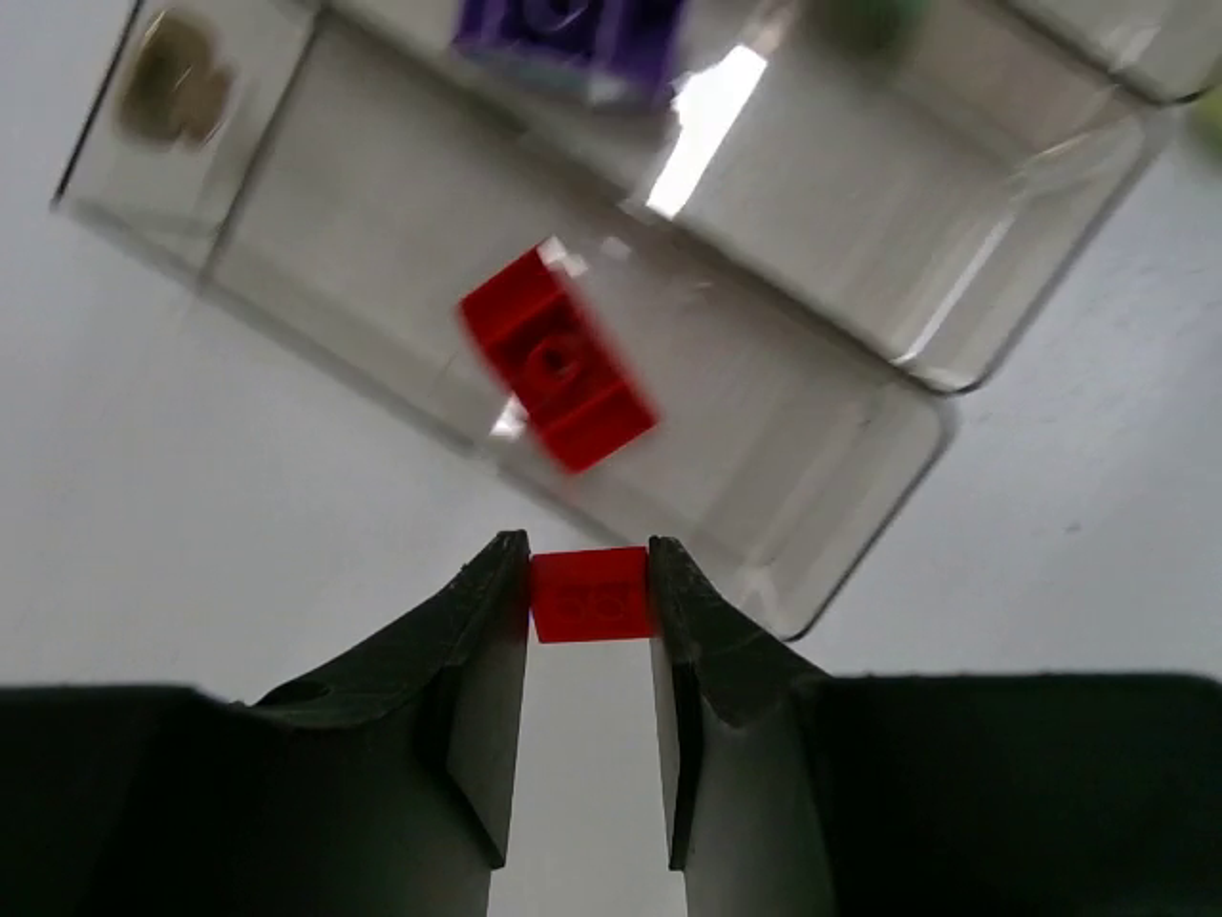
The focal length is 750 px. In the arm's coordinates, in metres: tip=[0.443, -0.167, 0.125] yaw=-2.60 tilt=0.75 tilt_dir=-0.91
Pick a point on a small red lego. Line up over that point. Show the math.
Small red lego: pixel (594, 597)
Where the gripper would land: (587, 550)
Error right in the image ≈ 0.003 m
Error up in the image ≈ -0.007 m
Image right, in the arm's axes = (cos(yaw), sin(yaw)) = (cos(-2.60), sin(-2.60)) = (-0.857, -0.516)
Image up, in the arm's axes = (-sin(yaw), cos(yaw)) = (0.516, -0.857)
Move = error right · image right + error up · image up = 0.003 · (-0.857, -0.516) + (-0.007) · (0.516, -0.857) = (-0.006, 0.004) m
Target = tip + move = (0.443, -0.167) + (-0.006, 0.004) = (0.437, -0.163) m
Distance to move = √((-0.006)² + 0.004²) = 0.007 m
Lined up before the move (within 0.02 m)? 0.007 < 0.02, so yes
